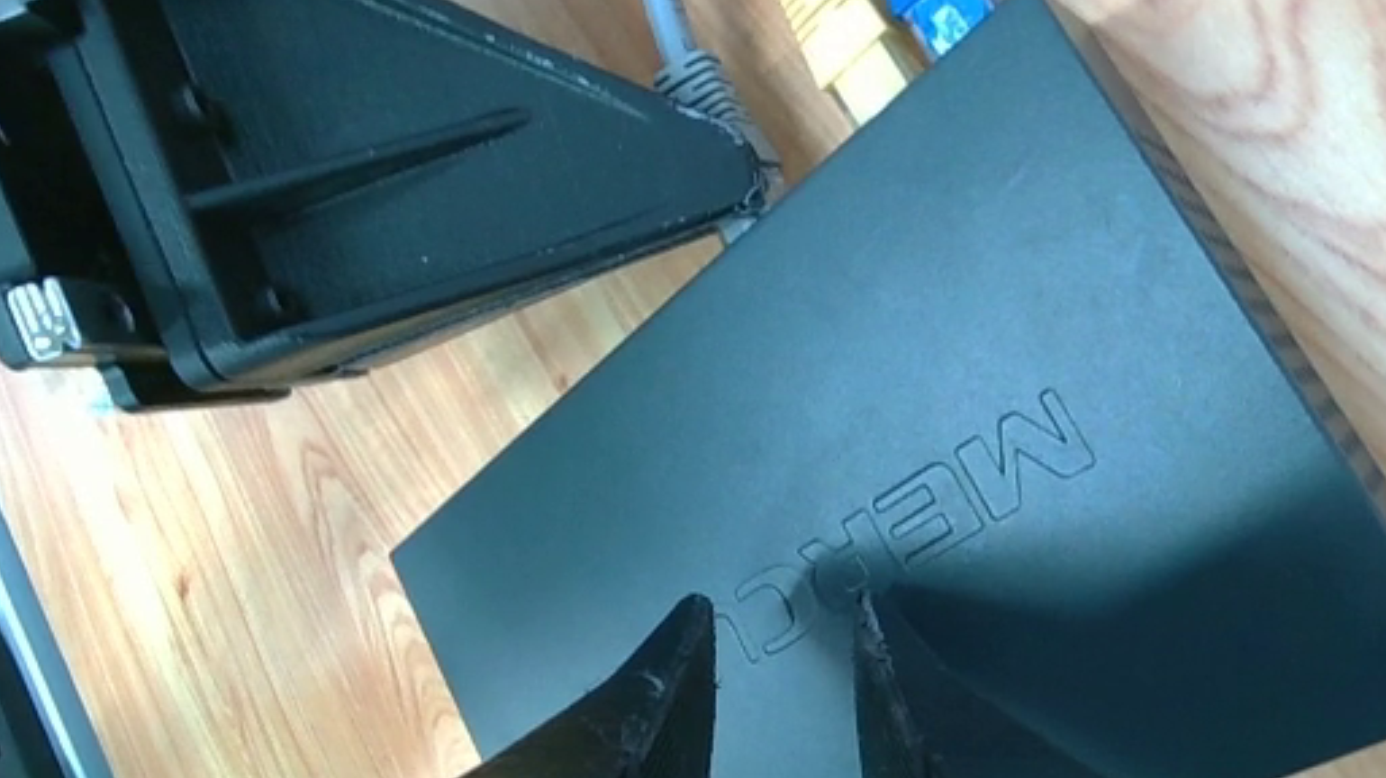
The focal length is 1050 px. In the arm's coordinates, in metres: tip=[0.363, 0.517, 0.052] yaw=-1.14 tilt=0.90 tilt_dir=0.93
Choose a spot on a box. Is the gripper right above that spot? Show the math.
Box: at (1049, 430)
Spot straight below the gripper: (810, 609)
Error right in the picture ≈ 0.036 m
Error up in the picture ≈ 0.028 m
Picture right, in the arm's axes = (cos(yaw), sin(yaw)) = (cos(-1.14), sin(-1.14)) = (0.418, -0.909)
Picture up, in the arm's axes = (-sin(yaw), cos(yaw)) = (0.909, 0.418)
Move = error right × picture right + error up × picture up = 0.036 × (0.418, -0.909) + 0.028 × (0.909, 0.418) = (0.041, -0.021) m
Target = tip + move = (0.363, 0.517) + (0.041, -0.021) = (0.404, 0.496) m
Distance to move = √(0.041² + (-0.021)²) = 0.046 m
Lined up (within 0.02 m)? 0.046 ≥ 0.02, so no
